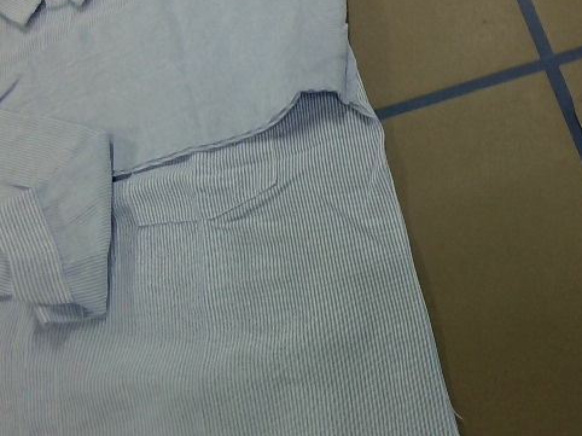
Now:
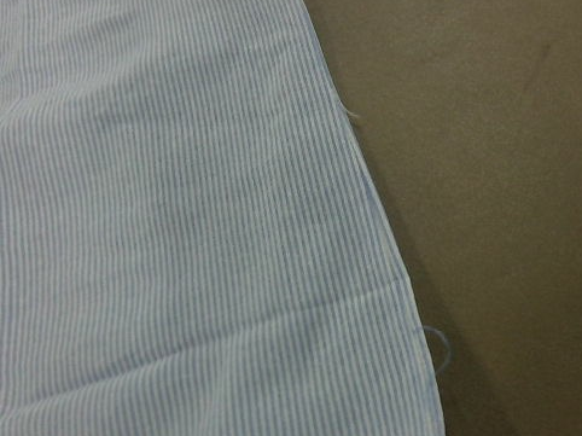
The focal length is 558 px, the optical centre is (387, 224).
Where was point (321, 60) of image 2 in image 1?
[438, 359]
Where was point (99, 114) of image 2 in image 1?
[272, 369]
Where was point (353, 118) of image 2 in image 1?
[458, 421]
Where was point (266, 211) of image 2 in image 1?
out of view
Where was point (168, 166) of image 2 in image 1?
[325, 428]
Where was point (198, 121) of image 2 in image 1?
[345, 391]
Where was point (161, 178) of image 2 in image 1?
out of view
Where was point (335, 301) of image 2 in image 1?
out of view
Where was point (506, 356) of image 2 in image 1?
out of view
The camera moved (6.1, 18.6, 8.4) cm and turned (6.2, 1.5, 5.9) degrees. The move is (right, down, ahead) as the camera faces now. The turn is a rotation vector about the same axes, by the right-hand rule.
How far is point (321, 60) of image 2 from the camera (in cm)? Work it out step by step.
In image 1: (438, 359)
Lens distortion: small
Without the rotation = (438, 359) rotated by (-6.2, -1.5, -5.9) degrees = (442, 419)
Disparity in y = 419 - 60 = 359 px
Pixels from centre = 419 - 224 = 195 px
Depth = (focal length · move down - pixels from centre · move ahead) / disparity = (558 · 18.6 - 195 · 8.4) / 359 = (10378.8 - 1638) / 359 = 8740.8 / 359 = 24.3 cm
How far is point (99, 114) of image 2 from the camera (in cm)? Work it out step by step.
In image 1: (272, 369)
Lens distortion: small
Without the rotation = (272, 369) rotated by (-6.2, -1.5, -5.9) degrees = (272, 449)
Disparity in y = 449 - 114 = 335 px
Pixels from centre = 449 - 224 = 225 px
Depth = (focal length · move down - pixels from centre · move ahead) / disparity = (558 · 18.6 - 225 · 8.4) / 335 = (10378.8 - 1890) / 335 = 8488.8 / 335 = 25.3 cm
